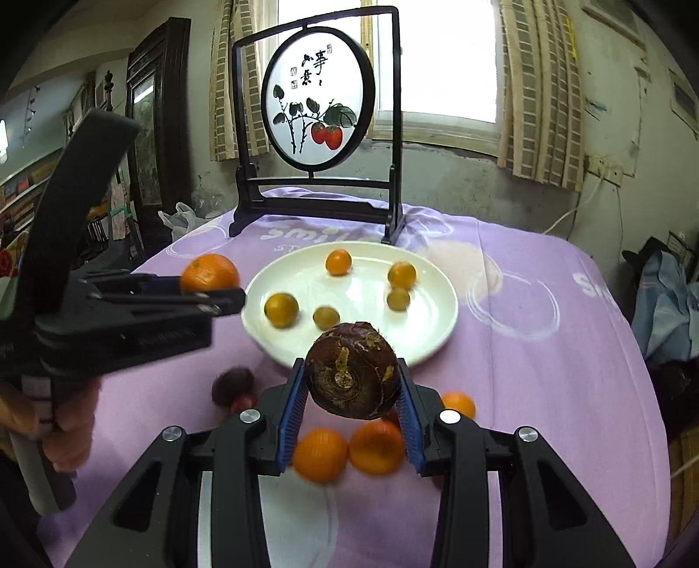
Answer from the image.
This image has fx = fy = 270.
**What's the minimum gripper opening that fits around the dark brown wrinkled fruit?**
38 mm.

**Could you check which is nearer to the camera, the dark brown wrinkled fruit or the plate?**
The dark brown wrinkled fruit.

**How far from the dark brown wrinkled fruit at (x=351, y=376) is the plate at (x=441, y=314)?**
229 mm.

